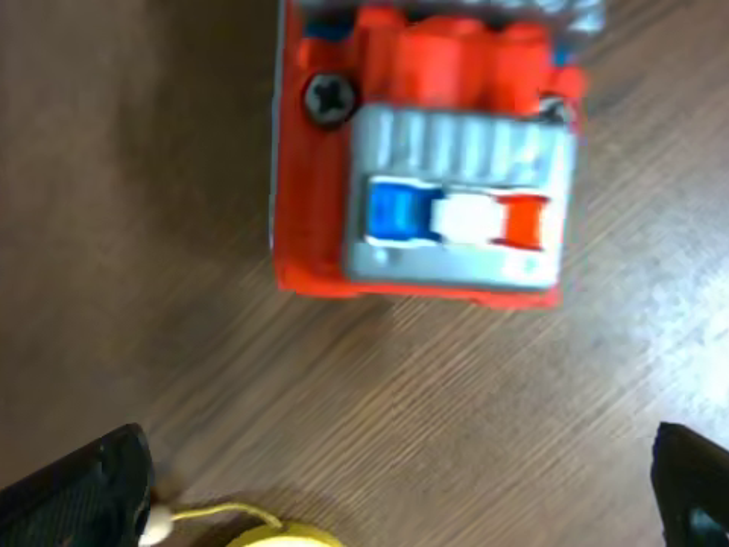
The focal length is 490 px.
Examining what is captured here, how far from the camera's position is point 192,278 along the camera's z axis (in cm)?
15.2

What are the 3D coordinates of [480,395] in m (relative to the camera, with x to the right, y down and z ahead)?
(0.038, 0.039, 0.157)

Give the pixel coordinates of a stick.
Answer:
(157, 526)

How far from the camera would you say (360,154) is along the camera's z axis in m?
0.068

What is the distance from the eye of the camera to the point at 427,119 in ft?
0.220

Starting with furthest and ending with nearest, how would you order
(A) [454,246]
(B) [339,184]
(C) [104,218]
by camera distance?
(C) [104,218] → (B) [339,184] → (A) [454,246]

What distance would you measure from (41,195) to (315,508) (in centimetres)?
12.7

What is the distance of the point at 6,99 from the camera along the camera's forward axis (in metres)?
0.145

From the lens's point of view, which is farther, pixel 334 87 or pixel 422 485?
pixel 422 485

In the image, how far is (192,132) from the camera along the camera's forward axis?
147mm

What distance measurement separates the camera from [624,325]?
0.508 ft

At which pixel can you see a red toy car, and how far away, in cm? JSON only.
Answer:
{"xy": [424, 167], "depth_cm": 6.7}

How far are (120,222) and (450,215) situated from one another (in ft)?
0.394

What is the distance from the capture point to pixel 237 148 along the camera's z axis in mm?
147

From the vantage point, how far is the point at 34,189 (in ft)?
0.486

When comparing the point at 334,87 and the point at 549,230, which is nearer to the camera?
the point at 549,230

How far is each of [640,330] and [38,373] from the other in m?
0.190

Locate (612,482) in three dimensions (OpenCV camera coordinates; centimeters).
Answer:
(8.4, 7.0, 16.1)

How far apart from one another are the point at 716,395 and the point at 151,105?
20.1 cm
